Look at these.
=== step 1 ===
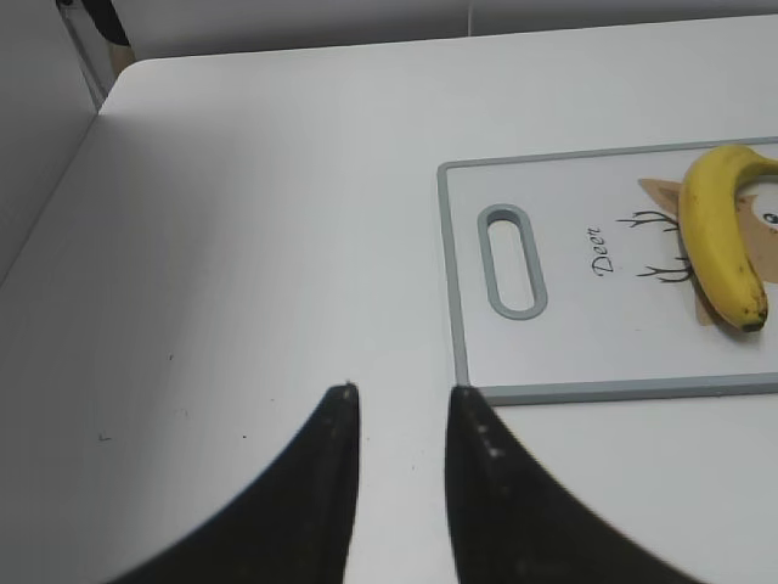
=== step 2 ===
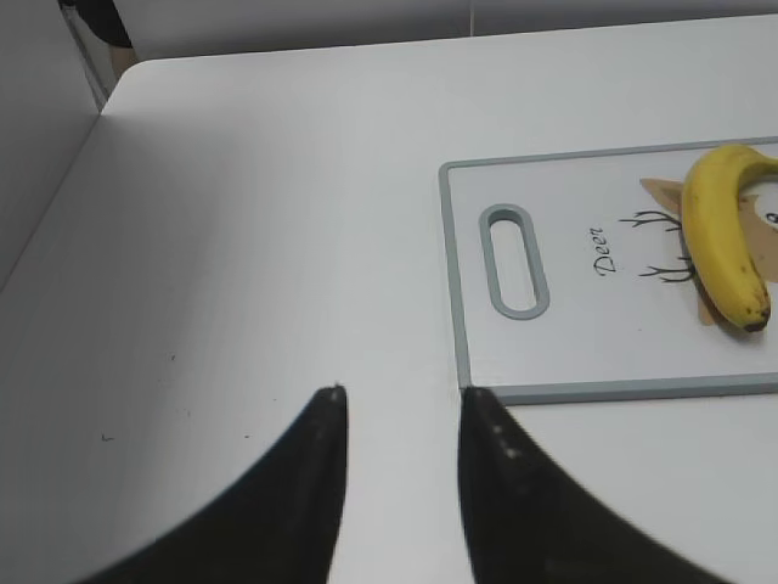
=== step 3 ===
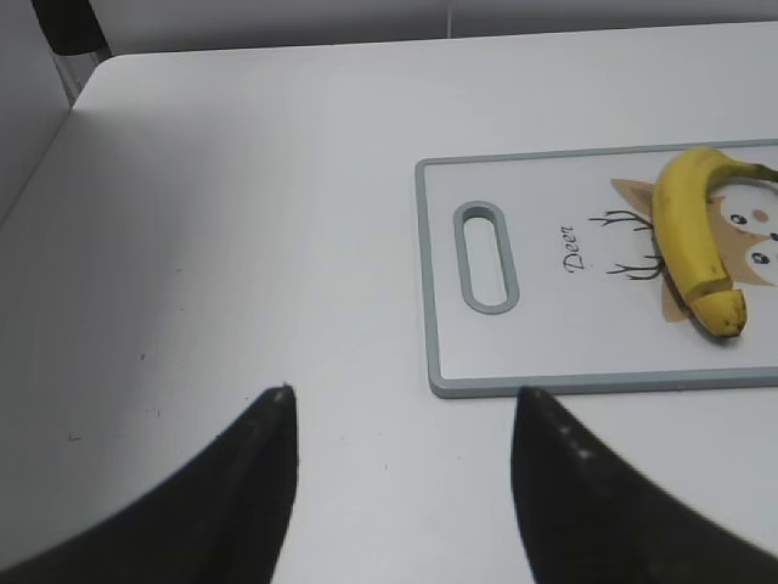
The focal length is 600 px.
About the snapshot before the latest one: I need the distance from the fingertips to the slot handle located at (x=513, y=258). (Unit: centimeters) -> about 33.6 centimeters
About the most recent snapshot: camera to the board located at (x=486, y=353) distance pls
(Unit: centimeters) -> about 39.1 centimeters
